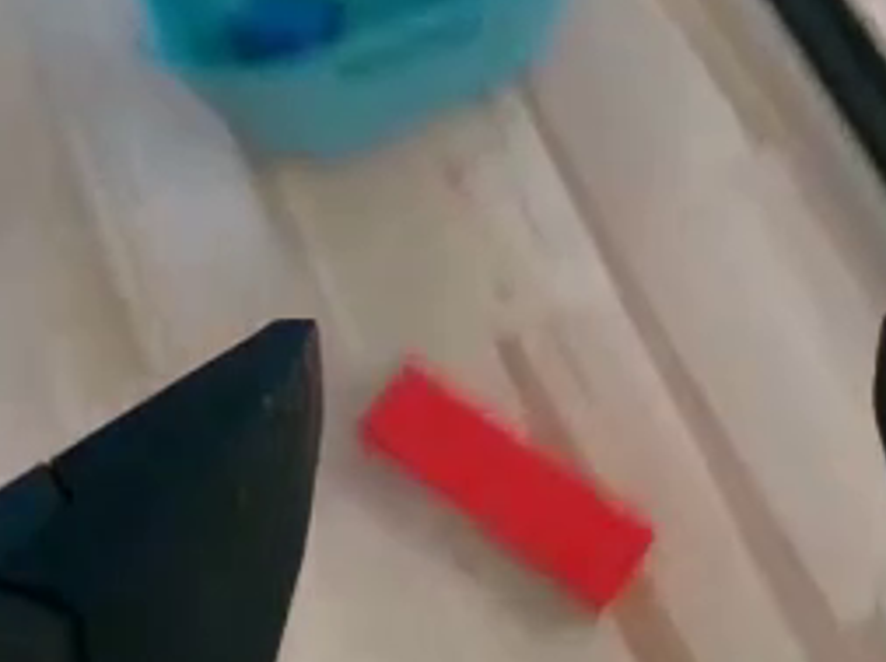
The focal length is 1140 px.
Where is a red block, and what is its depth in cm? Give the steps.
Position in the image: (509, 481)
Edges: (376, 393), (639, 579)
Span in pixels = √((639 - 376)² + (579 - 393)²) = 322 px
Actual span ≈ 9.3 cm
Distance from the camera = focal length × actual span / span in pixels = 1140 × 9.3 / 322 = 32.9 cm
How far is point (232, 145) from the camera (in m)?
0.399
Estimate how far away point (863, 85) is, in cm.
38.8
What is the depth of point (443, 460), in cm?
33.4
